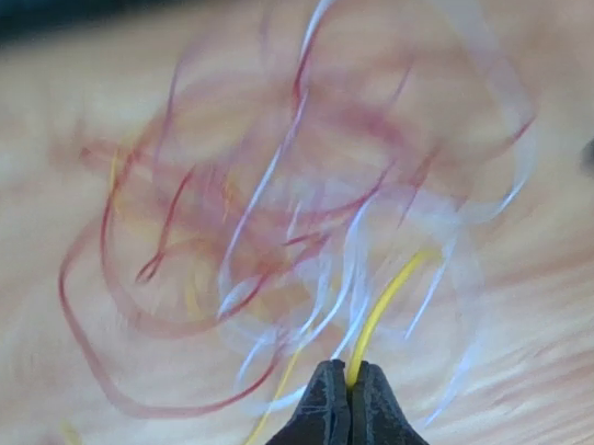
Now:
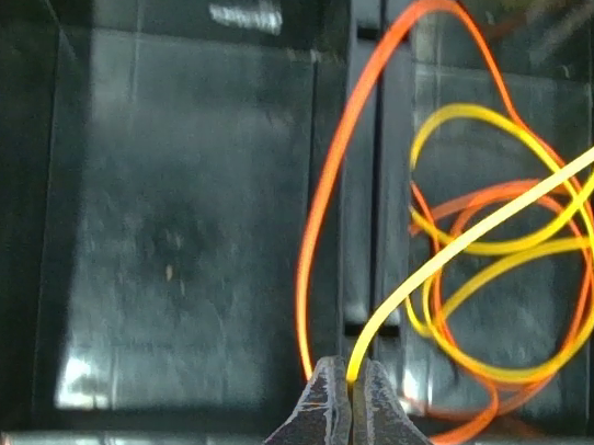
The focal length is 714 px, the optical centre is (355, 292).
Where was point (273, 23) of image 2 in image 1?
out of view
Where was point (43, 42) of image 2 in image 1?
out of view
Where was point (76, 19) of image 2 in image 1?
out of view
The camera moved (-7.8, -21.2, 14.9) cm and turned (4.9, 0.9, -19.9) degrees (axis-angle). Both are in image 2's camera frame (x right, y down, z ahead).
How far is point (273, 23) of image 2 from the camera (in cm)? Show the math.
Same point in image 1: out of view, so can't triangulate
Depth by eye ~ 26.1 cm
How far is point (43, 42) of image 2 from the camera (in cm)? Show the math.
Same point in image 1: out of view, so can't triangulate
Depth by eye ~ 24.6 cm
